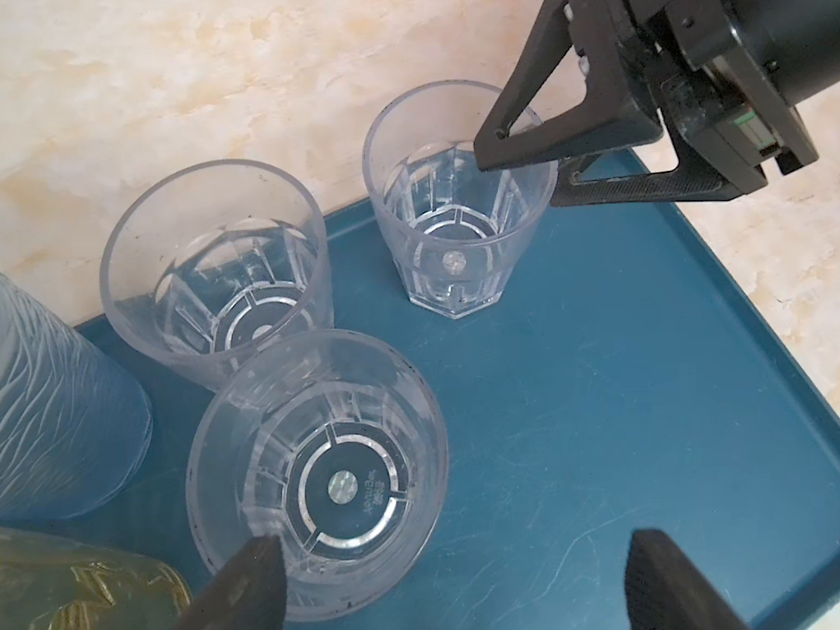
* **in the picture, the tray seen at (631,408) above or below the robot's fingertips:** above
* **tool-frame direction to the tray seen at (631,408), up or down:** down
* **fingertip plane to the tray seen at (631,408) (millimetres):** 157
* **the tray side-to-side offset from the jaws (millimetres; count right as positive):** +95
